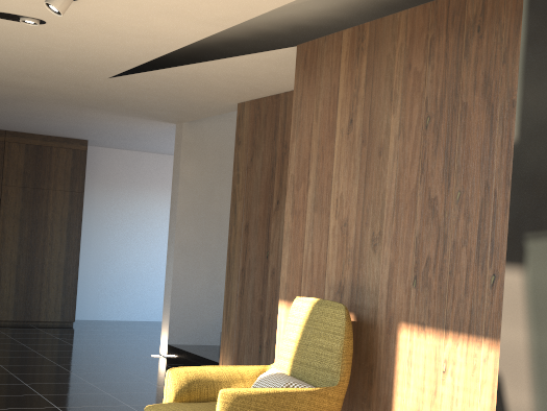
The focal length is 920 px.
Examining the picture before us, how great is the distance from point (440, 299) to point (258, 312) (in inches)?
149

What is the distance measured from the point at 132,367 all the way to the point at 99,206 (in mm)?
5386

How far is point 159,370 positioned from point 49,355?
1453 mm

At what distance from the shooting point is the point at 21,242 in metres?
13.2

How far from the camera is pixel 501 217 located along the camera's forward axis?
4.13m

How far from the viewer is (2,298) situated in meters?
13.1

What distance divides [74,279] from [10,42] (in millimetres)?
7166

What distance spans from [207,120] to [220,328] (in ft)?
7.93

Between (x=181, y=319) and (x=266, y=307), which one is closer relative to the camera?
(x=266, y=307)

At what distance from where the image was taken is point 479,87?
4.36 metres

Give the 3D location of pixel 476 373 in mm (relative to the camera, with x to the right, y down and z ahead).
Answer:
(938, 778, 4193)

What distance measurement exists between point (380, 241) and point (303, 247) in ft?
2.86

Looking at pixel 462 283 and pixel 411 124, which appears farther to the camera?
pixel 411 124

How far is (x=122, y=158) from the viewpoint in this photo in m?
14.8

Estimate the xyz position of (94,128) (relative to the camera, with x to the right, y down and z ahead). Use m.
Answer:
(-2.29, -0.98, 12.10)

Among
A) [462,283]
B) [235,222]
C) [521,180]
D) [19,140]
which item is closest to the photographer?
[521,180]

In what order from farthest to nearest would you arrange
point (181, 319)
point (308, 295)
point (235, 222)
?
1. point (181, 319)
2. point (235, 222)
3. point (308, 295)

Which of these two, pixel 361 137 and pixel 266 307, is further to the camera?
pixel 266 307

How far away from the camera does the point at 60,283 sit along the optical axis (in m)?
13.5

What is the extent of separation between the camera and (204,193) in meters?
10.8

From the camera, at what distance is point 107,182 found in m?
14.7

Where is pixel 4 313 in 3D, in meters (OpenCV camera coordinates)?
(-3.73, 1.51, 13.12)

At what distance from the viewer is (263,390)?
4508 mm
